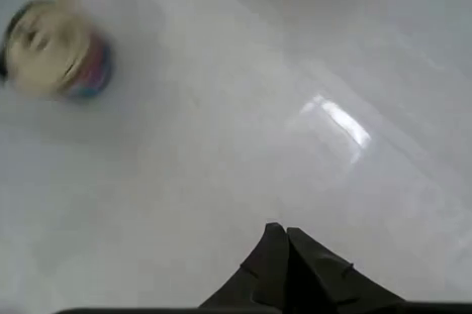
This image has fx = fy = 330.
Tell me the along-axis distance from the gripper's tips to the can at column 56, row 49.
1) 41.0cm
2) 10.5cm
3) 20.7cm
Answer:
3
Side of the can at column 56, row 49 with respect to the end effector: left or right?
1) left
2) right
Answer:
1
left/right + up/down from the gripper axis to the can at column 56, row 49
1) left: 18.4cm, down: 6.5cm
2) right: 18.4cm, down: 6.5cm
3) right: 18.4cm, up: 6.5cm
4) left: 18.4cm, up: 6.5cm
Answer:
4
